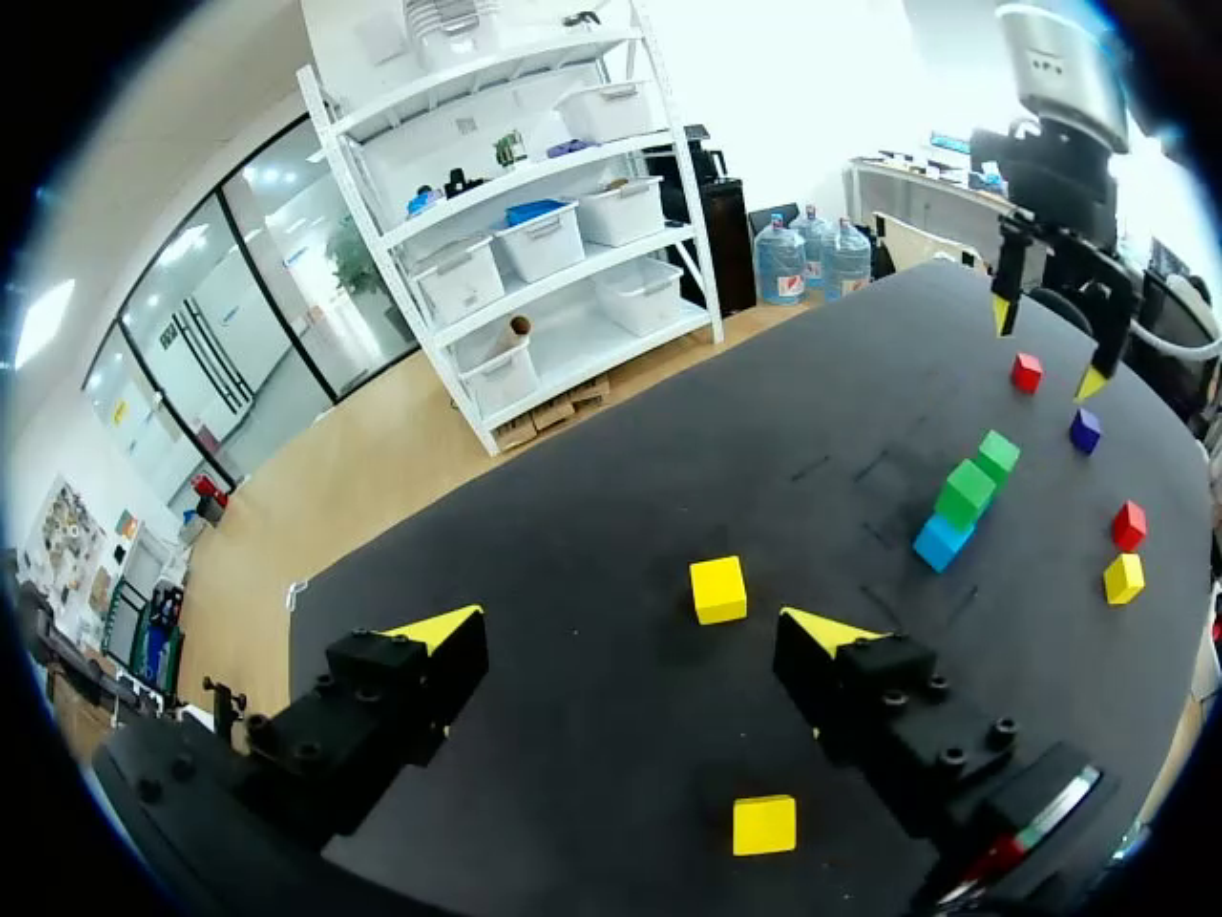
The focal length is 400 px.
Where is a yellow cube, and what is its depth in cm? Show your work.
Pixel: (718, 591)
Opposite edges: (694, 595), (743, 586)
Size in the image = √((743 - 694)² + (595 - 586)²) = 50 px
True size ≈ 2.9 cm
Depth = focal length × true size / size in the image = 400 × 2.9 / 50 = 23.2 cm
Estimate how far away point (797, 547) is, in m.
0.26
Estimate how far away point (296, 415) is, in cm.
238.7
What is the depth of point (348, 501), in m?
1.61
